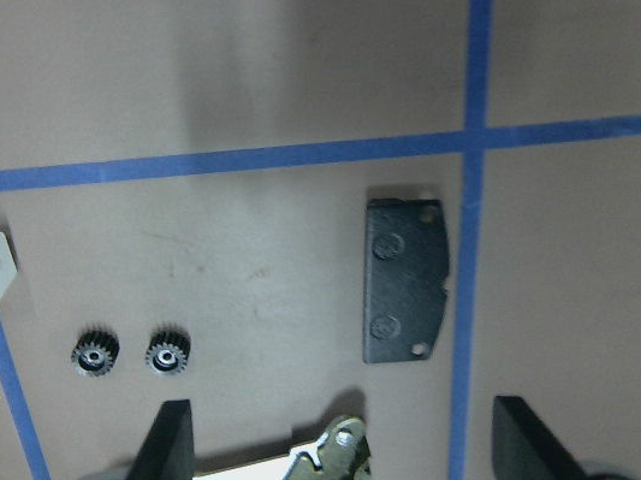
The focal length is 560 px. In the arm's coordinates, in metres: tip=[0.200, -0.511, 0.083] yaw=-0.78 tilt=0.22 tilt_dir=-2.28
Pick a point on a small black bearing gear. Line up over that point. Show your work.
Small black bearing gear: pixel (94, 355)
Where the gripper would land: (318, 252)
Gap right in the image ~ -0.115 m
Gap up in the image ~ -0.052 m
Image right, in the arm's axes = (cos(yaw), sin(yaw)) = (cos(-0.78), sin(-0.78)) = (0.711, -0.703)
Image up, in the arm's axes = (-sin(yaw), cos(yaw)) = (0.703, 0.711)
Move = gap right * image right + gap up * image up = -0.115 * (0.711, -0.703) + (-0.052) * (0.703, 0.711) = (-0.118, 0.044) m
New position = tip + move = (0.200, -0.511) + (-0.118, 0.044) = (0.082, -0.467) m
Length of the move = sqrt((-0.118)**2 + 0.044**2) = 0.126 m
Lined up already (within 0.02 m)? 0.126 >= 0.02, so no
